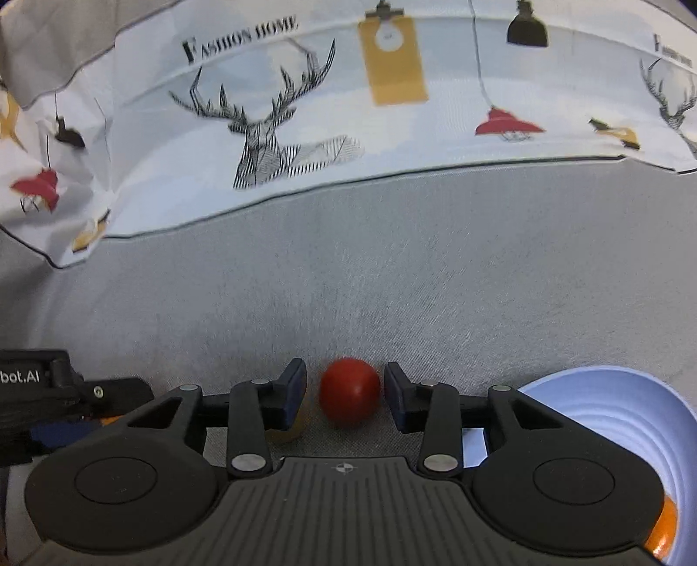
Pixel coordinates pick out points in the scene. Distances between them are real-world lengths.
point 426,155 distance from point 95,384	286 mm.
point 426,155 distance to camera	259 mm.
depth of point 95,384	117 mm.
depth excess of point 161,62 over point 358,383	121 mm.
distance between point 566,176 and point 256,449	294 mm.
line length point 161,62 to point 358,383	382 mm.
